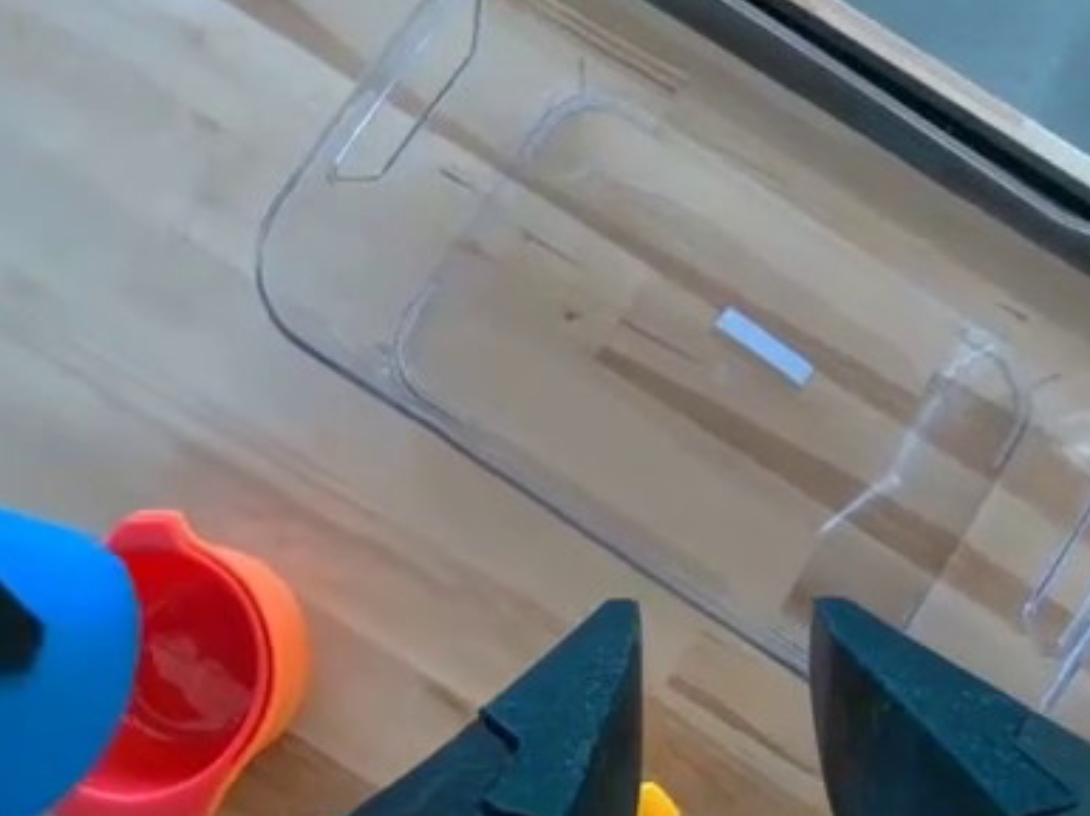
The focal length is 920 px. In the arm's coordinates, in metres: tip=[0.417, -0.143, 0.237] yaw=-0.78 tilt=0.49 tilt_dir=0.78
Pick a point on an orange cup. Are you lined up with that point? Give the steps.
Orange cup: pixel (191, 661)
Going straight down, the gripper lands at: (672, 611)
Gap right in the image ≈ -0.167 m
Gap up in the image ≈ -0.019 m
Image right, in the arm's axes = (cos(yaw), sin(yaw)) = (cos(-0.78), sin(-0.78)) = (0.711, -0.703)
Image up, in the arm's axes = (-sin(yaw), cos(yaw)) = (0.703, 0.711)
Move = gap right × image right + gap up × image up = -0.167 × (0.711, -0.703) + (-0.019) × (0.703, 0.711) = (-0.132, 0.104) m
New position = tip + move = (0.417, -0.143) + (-0.132, 0.104) = (0.285, -0.039) m
Length of the move = √((-0.132)² + 0.104²) = 0.168 m
Lined up (within 0.02 m)? 0.168 ≥ 0.02, so no
